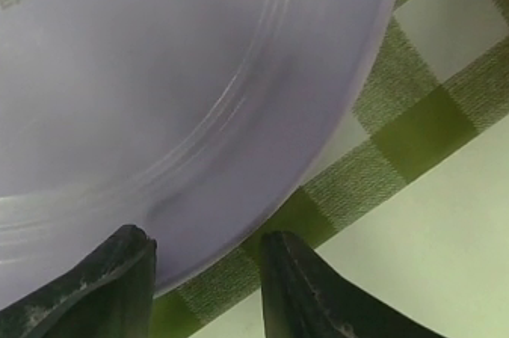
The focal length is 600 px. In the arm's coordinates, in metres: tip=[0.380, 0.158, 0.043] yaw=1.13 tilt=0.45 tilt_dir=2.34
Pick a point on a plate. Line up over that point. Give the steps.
Plate: at (32, 30)
Going straight down, the gripper lands at: (202, 229)
Offset right in the picture: about -0.038 m
Offset up in the picture: about 0.050 m
Picture right, in the arm's axes = (cos(yaw), sin(yaw)) = (cos(1.13), sin(1.13)) = (0.427, 0.904)
Picture up, in the arm's axes = (-sin(yaw), cos(yaw)) = (-0.904, 0.427)
Move = offset right * picture right + offset up * picture up = -0.038 * (0.427, 0.904) + 0.050 * (-0.904, 0.427) = (-0.061, -0.013) m
Goal = tip + move = (0.380, 0.158) + (-0.061, -0.013) = (0.319, 0.145) m
Distance to move = sqrt((-0.061)^2 + (-0.013)^2) = 0.062 m
Lined up before moving (within 0.02 m)? 0.062 >= 0.02, so no
